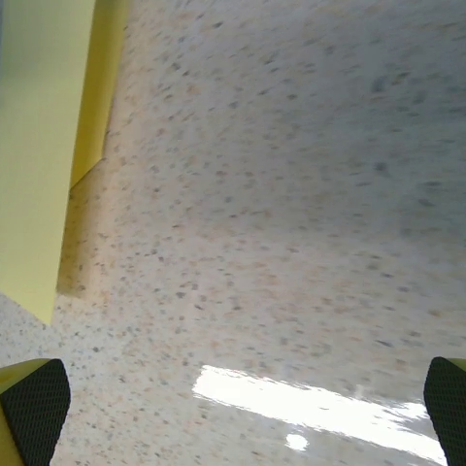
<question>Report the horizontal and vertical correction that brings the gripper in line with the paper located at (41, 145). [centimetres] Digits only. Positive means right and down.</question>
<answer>[-12.1, -2.2]</answer>
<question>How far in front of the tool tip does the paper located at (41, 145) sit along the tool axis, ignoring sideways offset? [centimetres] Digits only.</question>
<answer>15.7</answer>
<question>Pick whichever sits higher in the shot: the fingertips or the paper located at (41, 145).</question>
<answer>the paper located at (41, 145)</answer>
